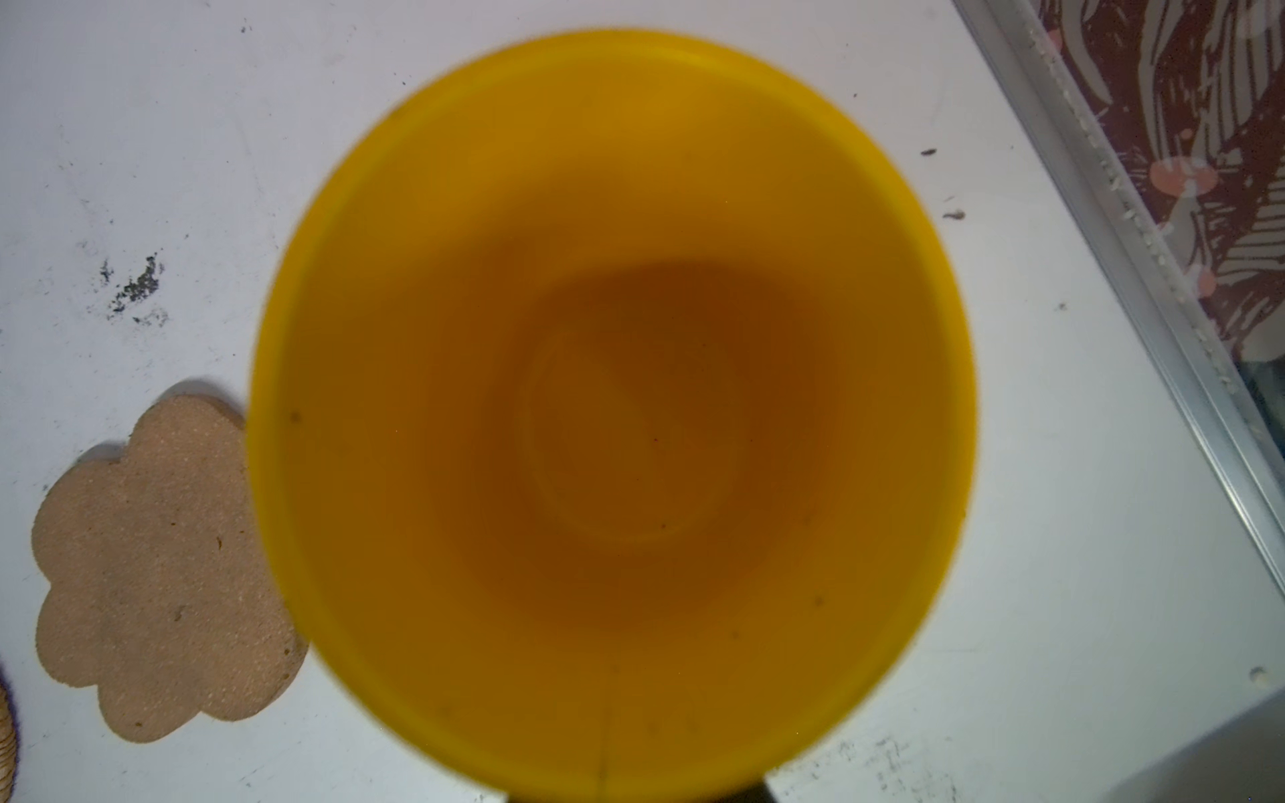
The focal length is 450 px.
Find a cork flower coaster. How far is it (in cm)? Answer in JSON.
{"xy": [162, 626], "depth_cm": 17.8}
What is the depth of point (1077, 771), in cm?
16.9
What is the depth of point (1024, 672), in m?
0.170
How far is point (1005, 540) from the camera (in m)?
0.170
